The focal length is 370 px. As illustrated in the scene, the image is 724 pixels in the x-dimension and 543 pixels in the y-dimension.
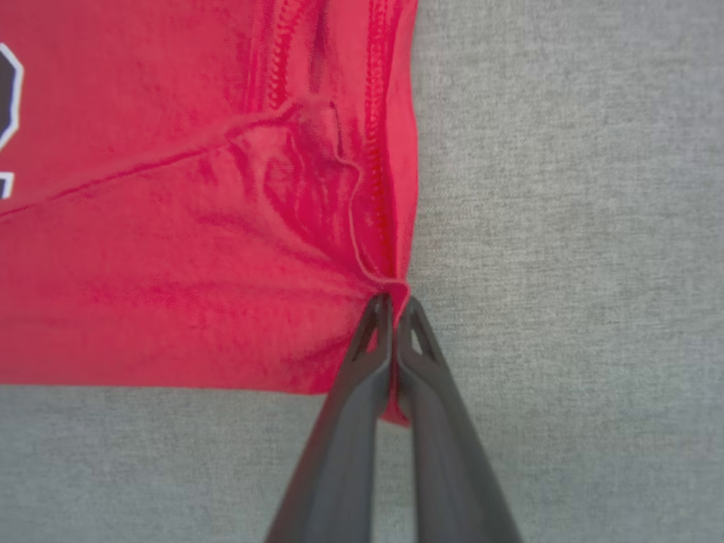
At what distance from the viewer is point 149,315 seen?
132 mm

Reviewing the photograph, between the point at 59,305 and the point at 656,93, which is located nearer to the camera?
the point at 656,93

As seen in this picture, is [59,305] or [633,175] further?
[59,305]

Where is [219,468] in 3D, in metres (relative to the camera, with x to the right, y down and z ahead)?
(-0.052, 0.073, 0.138)

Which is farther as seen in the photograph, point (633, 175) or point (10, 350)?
point (10, 350)

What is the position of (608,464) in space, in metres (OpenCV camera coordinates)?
(0.085, 0.067, 0.122)

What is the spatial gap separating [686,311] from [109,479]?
0.715 feet

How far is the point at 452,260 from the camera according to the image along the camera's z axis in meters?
0.122

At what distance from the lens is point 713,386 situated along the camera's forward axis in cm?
11.6

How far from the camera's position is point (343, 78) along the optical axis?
4.60 inches

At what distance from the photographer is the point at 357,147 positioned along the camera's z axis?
11.7 centimetres

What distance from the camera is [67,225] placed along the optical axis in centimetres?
13.2

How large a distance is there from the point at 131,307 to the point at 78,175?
0.049 metres

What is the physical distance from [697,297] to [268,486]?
0.162 meters

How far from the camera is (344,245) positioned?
119 mm

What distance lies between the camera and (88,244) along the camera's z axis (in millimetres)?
132

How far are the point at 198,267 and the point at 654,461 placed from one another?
17.1 cm

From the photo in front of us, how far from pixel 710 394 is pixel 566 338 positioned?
0.054 m

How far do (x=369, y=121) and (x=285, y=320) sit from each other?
0.230 ft

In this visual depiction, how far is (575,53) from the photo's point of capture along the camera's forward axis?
0.115 m

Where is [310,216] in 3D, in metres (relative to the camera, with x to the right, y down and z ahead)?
(-0.017, -0.018, 0.122)
